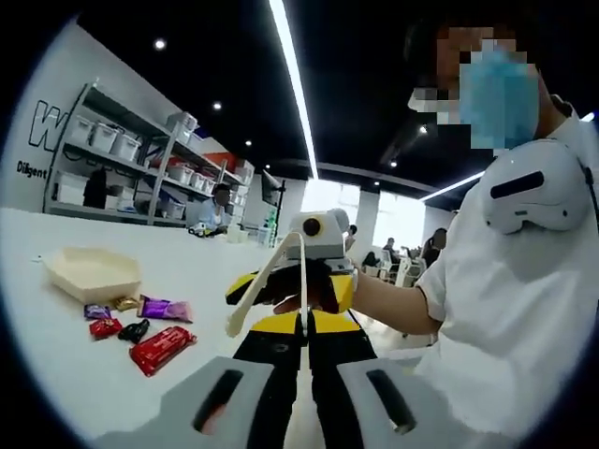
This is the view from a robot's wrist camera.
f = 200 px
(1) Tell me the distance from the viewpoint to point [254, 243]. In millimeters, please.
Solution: 1432 millimeters.
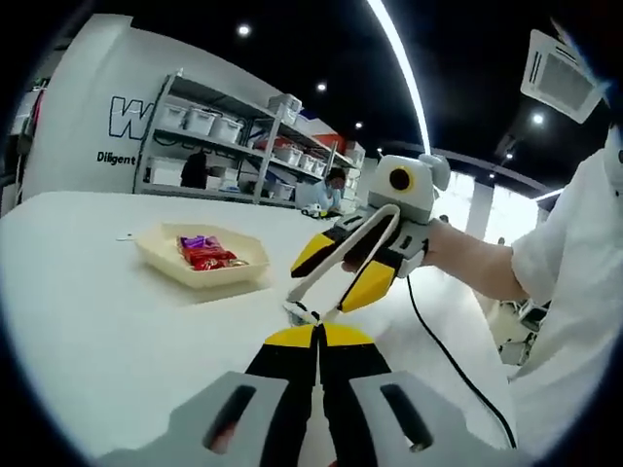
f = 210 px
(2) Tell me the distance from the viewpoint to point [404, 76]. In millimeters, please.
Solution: 1792 millimeters.
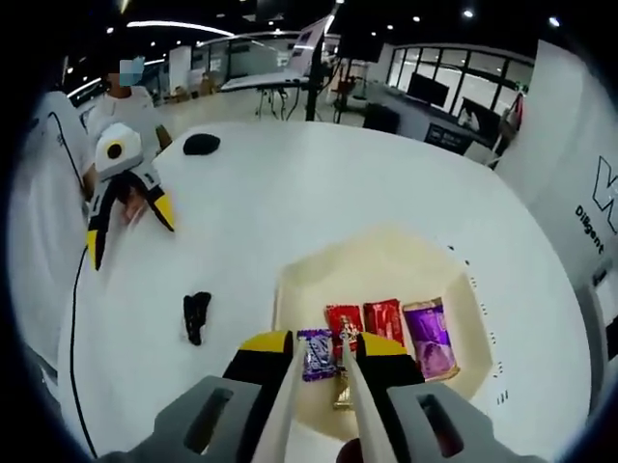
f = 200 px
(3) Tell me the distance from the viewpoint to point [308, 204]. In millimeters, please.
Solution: 278 millimeters.
